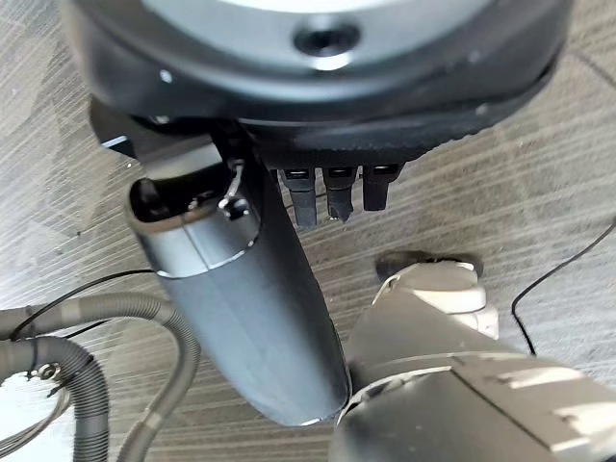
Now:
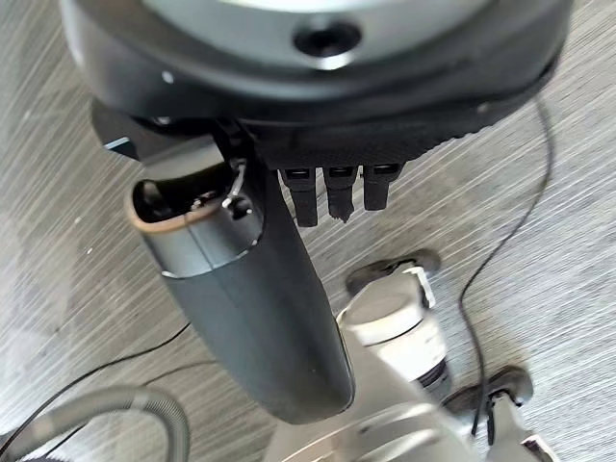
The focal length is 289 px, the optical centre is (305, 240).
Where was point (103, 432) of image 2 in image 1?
[100, 340]
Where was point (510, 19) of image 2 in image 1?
on the gripper
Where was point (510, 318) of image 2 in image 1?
[539, 341]
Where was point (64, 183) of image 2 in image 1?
hidden
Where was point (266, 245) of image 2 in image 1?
on the gripper
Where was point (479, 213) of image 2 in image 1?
[544, 229]
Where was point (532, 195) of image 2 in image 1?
[605, 226]
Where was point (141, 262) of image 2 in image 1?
hidden
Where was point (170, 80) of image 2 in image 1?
on the gripper
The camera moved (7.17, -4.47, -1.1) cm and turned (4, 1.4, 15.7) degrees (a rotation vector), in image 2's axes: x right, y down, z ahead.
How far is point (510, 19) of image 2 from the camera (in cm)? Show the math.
Same point in image 1: it moves with the camera, so can't triangulate
Depth: about 4.6 cm
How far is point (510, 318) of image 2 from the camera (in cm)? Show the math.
Same point in image 1: (539, 341)
Lens distortion: small
With the camera's turn undone = (539, 341) rotated by (-4, -1.4, -15.7) degrees = (553, 295)
Disparity in x = 553 - 510 = 43 px
Pixels from centre = 553 - 305 = 248 px
Depth = (focal length * move right - pixels from centre * move ahead) / disparity = (289 * 7.17 - 248 * (-1.1)) / 43 = (2072.13 - (-272.8)) / 43 = 2344.93 / 43 = 54.5 cm
